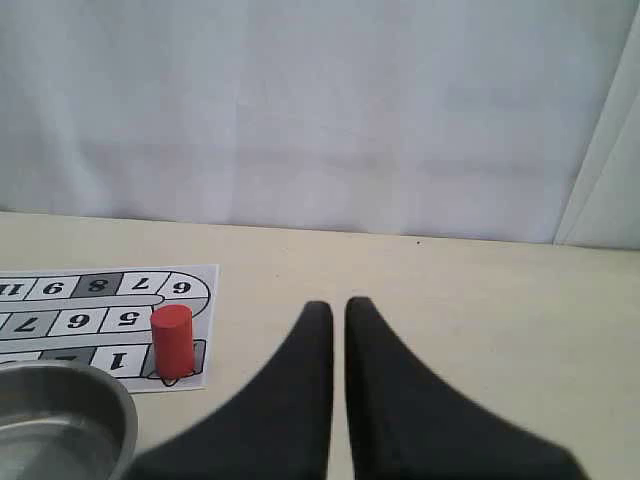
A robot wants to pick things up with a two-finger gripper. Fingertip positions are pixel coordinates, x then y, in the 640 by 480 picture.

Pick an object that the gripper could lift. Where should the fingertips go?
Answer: [[140, 350], [205, 339]]

